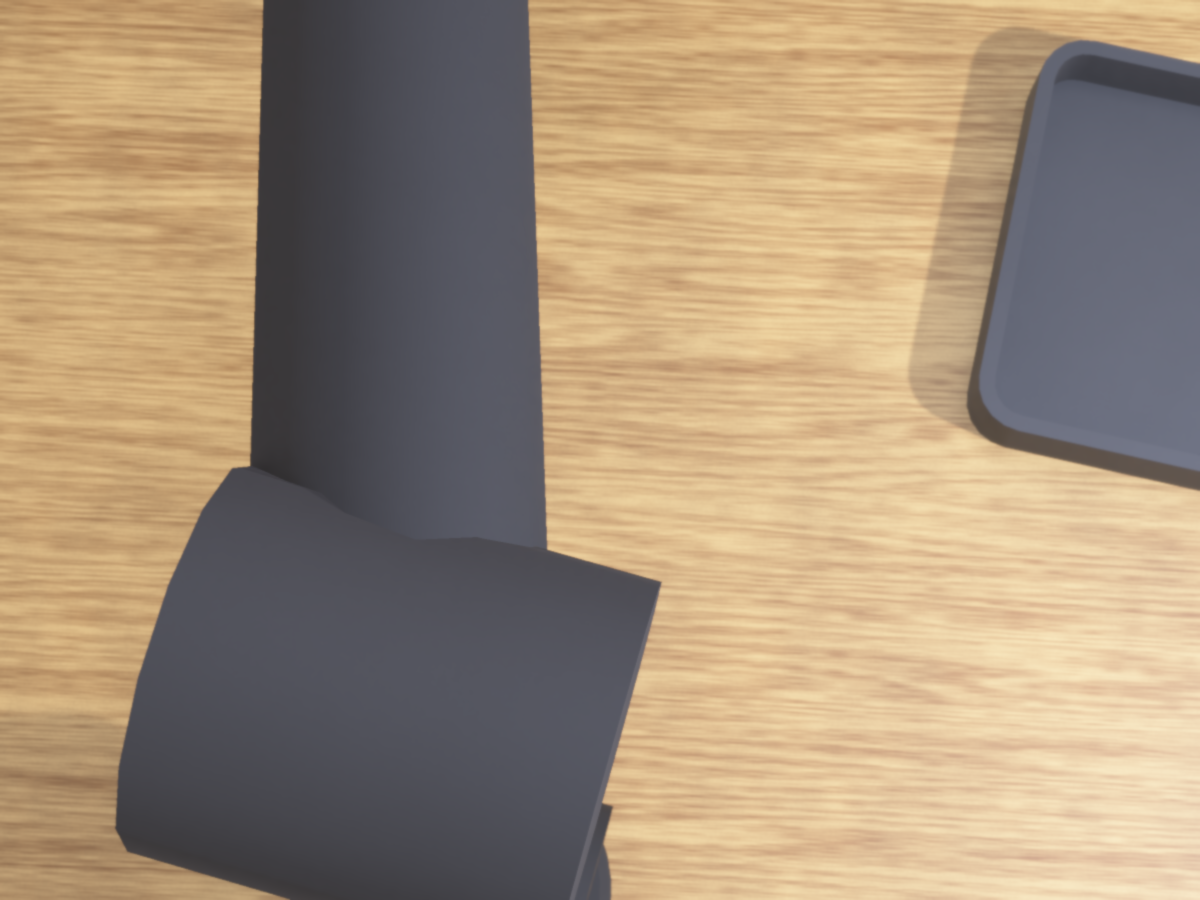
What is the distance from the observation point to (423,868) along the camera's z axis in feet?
1.273

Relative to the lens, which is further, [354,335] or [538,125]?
[538,125]

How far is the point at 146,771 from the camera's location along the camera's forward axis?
15.30 inches

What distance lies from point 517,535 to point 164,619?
0.222ft

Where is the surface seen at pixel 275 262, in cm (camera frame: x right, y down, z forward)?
(-6.3, -3.6, 44.2)

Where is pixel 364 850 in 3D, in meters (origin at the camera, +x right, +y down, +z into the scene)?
(-0.040, 0.068, 0.388)

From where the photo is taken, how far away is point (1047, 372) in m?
0.851

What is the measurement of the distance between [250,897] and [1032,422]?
327 mm

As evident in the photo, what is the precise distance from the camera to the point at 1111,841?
0.818 meters

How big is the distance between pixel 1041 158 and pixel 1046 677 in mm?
197

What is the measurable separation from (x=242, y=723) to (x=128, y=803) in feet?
0.091

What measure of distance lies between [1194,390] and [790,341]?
0.151m

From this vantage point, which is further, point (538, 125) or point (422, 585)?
point (538, 125)

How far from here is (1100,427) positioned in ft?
2.779

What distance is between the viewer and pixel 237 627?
1.268ft

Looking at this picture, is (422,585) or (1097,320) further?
(1097,320)

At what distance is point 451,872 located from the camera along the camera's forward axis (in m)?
0.387

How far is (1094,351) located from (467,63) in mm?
452

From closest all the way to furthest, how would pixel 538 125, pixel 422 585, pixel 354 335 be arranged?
pixel 422 585 → pixel 354 335 → pixel 538 125

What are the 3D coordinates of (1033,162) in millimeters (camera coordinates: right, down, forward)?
(159, -106, 841)

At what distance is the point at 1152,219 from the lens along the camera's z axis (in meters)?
0.864

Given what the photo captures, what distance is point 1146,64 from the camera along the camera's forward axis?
0.850 meters

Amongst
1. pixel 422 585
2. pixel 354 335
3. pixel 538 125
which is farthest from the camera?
pixel 538 125
